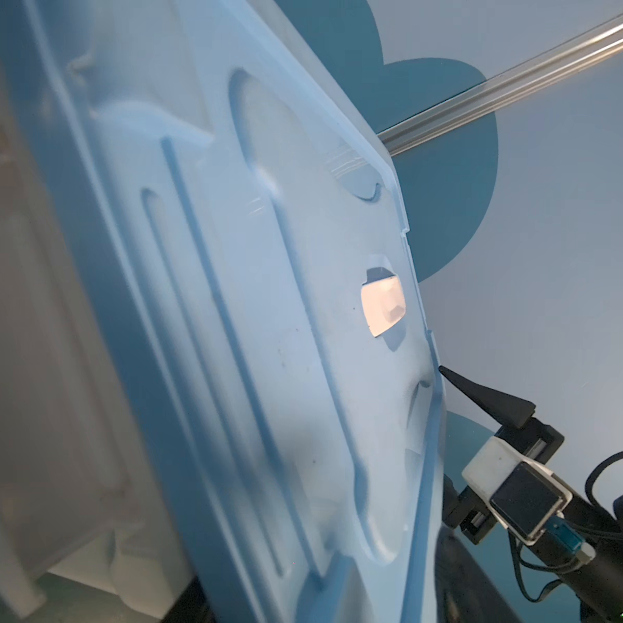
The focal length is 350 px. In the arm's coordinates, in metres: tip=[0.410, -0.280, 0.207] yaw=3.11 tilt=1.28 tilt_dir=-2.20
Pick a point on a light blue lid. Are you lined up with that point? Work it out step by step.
Light blue lid: pixel (215, 167)
Going straight down, the gripper lands at: (315, 543)
Gap right in the image ≈ -0.054 m
Gap up in the image ≈ 0.081 m
Image right, in the arm's axes = (cos(yaw), sin(yaw)) = (cos(3.11), sin(3.11)) = (-1.000, 0.032)
Image up, in the arm's axes = (-sin(yaw), cos(yaw)) = (-0.032, -1.000)
Move = gap right · image right + gap up · image up = -0.054 · (-1.000, 0.032) + 0.081 · (-0.032, -1.000) = (0.051, -0.083) m
Target = tip + move = (0.410, -0.280) + (0.051, -0.083) = (0.461, -0.363) m
Distance to move = √(0.051² + (-0.083)²) = 0.097 m
Lined up (within 0.02 m)? 0.097 ≥ 0.02, so no
